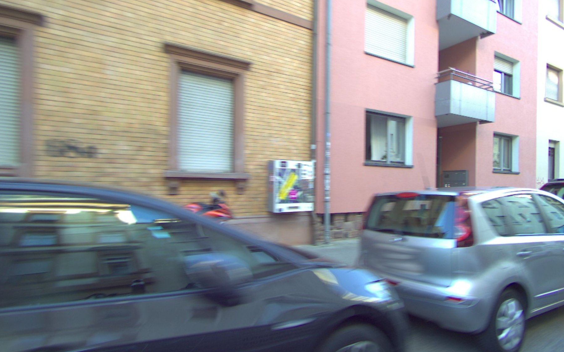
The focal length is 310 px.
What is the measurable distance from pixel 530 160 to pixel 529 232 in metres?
11.7

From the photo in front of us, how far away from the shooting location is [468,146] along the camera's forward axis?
10.5 metres

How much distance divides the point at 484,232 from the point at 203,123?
4783 millimetres

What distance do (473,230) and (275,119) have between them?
4503mm

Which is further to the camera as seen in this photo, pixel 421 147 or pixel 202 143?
pixel 421 147

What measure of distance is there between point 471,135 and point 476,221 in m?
9.06

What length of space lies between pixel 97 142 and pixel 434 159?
10.8 m

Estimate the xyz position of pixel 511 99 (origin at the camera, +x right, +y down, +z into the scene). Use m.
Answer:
(8.51, -2.72, 11.68)

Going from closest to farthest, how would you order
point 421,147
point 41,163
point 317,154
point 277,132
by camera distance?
point 41,163
point 277,132
point 317,154
point 421,147

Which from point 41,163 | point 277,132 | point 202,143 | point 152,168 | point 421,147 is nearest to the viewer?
point 41,163

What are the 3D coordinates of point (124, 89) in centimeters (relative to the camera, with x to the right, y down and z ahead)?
(-257, -135, 505)

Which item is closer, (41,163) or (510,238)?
(510,238)

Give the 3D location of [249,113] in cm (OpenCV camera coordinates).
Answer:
(-66, -120, 624)

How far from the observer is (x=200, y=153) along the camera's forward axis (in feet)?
19.4

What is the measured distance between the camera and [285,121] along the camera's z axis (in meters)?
6.71

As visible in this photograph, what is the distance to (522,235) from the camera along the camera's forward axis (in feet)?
10.1

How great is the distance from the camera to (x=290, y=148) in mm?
6769

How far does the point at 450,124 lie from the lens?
1108 cm

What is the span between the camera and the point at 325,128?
702 centimetres

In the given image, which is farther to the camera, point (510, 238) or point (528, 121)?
point (528, 121)

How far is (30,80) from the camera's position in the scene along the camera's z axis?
445 cm

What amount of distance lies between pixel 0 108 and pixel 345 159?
6.42 metres

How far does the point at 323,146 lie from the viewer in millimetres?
7186
